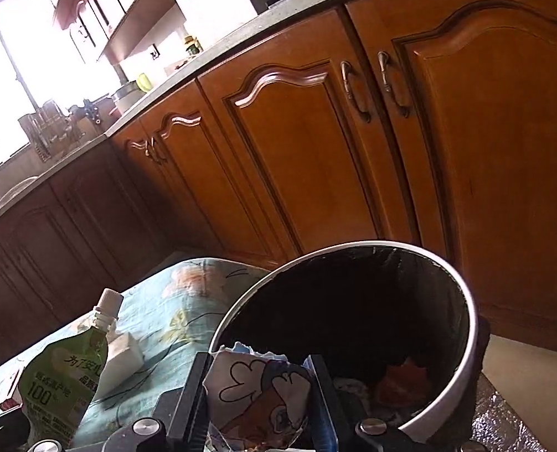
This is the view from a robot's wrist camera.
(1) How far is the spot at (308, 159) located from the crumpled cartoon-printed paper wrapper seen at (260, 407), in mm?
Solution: 675 mm.
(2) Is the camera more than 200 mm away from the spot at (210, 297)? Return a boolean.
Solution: True
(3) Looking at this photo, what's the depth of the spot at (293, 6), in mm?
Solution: 495 mm.
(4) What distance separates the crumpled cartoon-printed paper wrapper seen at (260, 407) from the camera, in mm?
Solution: 95 mm.
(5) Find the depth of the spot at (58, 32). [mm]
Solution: 1703 mm.
